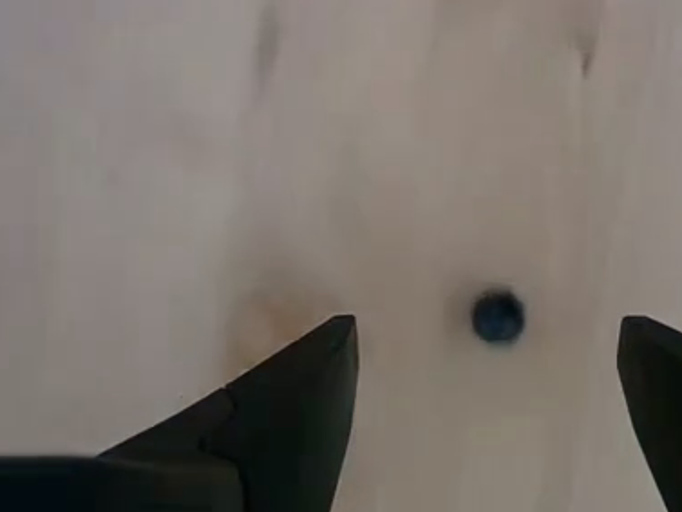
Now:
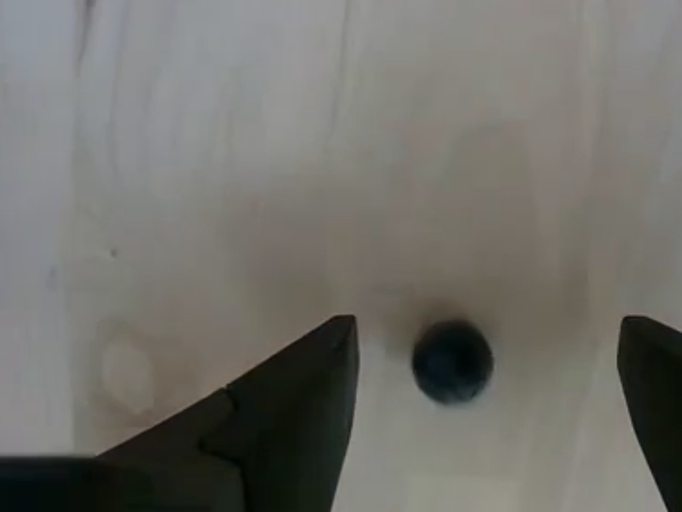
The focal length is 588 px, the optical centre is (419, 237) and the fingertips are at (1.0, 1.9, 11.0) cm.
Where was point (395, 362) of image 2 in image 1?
[456, 313]
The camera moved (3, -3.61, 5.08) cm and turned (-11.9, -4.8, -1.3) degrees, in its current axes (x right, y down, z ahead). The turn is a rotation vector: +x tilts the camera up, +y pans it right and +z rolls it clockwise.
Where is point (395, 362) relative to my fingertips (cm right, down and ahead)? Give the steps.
Same point in image 1: (456, 313)
Lens distortion: small
Corrected for the turn = (456, 313) rotated by (11.9, 4.8, 1.3) degrees = (505, 192)
Parallax in y = 192 − 362 = -170 px
Pixels from centre = 192 − 237 = -45 px
Depth = (focal length × move down − pixels from centre × move ahead) / parallax = (588 × (-3.61) − (-45) × 5.08) / (-170) = (-2122.68 − (-228.6)) / (-170) = -1894.08 / (-170) = 11.1 cm
Right of the camera = (x − centre x) × depth / focal length = (395 − 419) × 11.1 / 588 = -0.5 cm
Down from the camera = (y − centre y) × depth / focal length = (362 − 237) × 11.1 / 588 = 2.4 cm
From the fingertips = (right, down, depth) − fingertips = (-0.5, 2.4, 11.1) − (1.0, 1.9, 11.0) = (-1.5, 0.5, 0.1) cm
Would the fingertips close on that exact spot? yes
